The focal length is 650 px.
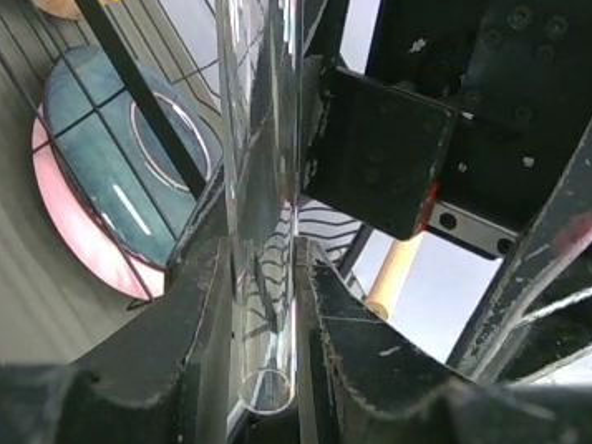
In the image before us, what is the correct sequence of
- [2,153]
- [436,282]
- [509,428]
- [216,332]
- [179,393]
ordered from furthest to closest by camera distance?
1. [436,282]
2. [2,153]
3. [216,332]
4. [179,393]
5. [509,428]

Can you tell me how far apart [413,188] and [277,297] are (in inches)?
3.08

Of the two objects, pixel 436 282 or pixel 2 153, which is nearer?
pixel 2 153

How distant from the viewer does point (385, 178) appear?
211 millimetres

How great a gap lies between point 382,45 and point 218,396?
0.491ft

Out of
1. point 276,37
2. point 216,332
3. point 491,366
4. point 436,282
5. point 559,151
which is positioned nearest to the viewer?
point 216,332

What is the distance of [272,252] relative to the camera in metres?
0.143

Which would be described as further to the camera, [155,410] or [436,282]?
[436,282]

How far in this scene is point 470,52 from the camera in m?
0.198

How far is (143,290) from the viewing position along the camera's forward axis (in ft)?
1.546

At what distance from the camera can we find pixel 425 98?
197mm

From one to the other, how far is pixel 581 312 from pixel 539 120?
5.5cm

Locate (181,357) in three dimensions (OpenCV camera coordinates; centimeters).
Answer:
(-1.4, 1.7, 8.2)

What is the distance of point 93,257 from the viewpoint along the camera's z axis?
44.9cm

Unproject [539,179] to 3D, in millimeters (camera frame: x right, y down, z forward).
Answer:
(71, -13, 193)

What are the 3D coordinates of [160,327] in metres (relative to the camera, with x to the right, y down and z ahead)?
(-0.019, 0.015, 0.093)

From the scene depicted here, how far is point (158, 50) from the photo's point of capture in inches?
25.70

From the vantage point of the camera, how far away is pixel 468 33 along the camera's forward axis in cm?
19.7

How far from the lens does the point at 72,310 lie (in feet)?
1.522

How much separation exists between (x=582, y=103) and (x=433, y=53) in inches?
1.93

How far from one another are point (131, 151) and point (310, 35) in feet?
1.025

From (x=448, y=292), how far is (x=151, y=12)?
0.464 m

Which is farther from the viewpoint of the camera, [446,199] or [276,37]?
[446,199]
